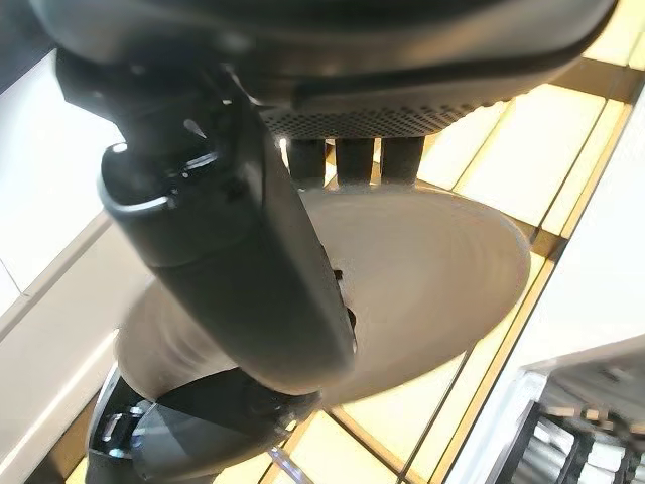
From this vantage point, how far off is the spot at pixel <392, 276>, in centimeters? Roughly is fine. 15
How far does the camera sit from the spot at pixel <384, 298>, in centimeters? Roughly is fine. 16
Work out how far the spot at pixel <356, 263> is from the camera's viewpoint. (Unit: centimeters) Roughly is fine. 14
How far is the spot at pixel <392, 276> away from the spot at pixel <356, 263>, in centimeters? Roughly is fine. 2
